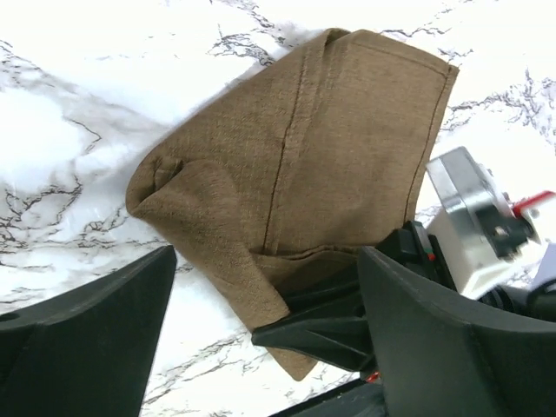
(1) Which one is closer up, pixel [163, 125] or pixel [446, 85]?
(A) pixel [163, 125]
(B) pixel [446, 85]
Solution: A
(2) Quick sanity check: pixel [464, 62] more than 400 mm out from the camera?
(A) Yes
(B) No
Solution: B
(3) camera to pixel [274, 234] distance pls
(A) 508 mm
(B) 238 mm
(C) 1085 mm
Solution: B
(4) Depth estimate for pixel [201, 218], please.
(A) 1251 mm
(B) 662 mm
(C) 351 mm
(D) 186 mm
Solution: D
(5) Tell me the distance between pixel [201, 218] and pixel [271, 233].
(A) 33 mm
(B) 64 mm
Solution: B
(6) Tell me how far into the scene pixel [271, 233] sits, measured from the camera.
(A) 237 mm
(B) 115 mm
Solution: A
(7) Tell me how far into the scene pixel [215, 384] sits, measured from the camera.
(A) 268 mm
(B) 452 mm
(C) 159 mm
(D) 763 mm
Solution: A
